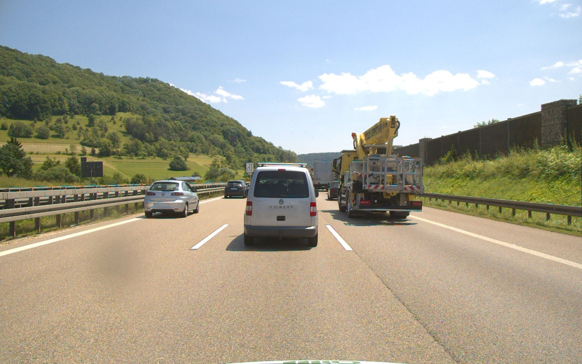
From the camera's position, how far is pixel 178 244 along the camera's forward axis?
11.5 metres

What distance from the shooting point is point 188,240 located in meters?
12.2

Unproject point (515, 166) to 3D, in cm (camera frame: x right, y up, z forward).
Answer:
(1309, 72, 2911)

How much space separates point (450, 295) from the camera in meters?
6.61

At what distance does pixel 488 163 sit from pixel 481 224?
1868cm

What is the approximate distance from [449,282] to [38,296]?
5758mm

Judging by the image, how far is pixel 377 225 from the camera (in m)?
16.7

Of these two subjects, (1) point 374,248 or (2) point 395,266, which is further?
(1) point 374,248

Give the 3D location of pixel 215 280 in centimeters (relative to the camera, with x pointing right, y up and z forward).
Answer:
(-121, -147, 741)

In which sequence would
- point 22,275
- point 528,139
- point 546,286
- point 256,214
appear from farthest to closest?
point 528,139, point 256,214, point 22,275, point 546,286

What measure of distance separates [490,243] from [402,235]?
8.02 ft

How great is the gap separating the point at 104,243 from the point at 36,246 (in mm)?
1432

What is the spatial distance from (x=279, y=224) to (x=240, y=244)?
137cm

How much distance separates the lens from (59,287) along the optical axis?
22.9ft

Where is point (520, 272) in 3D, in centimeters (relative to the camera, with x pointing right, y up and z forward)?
(378, -149, 823)

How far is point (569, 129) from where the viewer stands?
2851cm

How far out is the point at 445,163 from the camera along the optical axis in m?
46.2

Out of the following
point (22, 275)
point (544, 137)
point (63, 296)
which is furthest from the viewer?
point (544, 137)

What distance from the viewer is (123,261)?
9060mm

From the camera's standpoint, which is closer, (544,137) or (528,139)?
(544,137)

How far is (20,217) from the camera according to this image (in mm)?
12695

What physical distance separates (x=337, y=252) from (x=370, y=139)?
11.4 meters

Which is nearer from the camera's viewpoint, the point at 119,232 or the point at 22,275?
the point at 22,275
